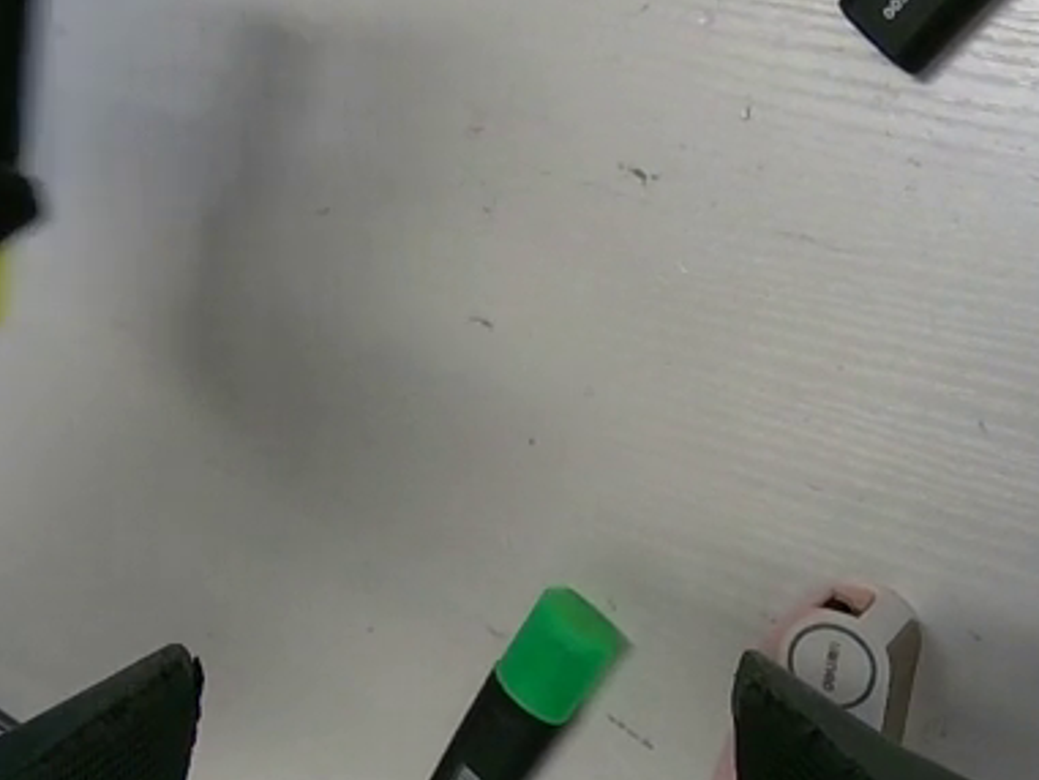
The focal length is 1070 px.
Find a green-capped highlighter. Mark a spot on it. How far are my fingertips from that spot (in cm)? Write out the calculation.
Where the fingertips would meet: pixel (462, 670), depth ≈ 14.9 cm
Green-capped highlighter: pixel (565, 650), depth ≈ 30.1 cm
Ahead = object depth − fingertip depth = 30.1 − 14.9 = 15.2 cm
Right of the fingertips ≈ 2.3 cm
Down from the fingertips ≈ 1.1 cm
Straight-line distance = √(ahead² + right² + down²) = √(15.2² + 2.3² + 1.1²) = 15.4 cm
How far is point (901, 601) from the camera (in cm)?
25.8
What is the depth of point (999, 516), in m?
0.243
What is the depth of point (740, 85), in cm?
25.0
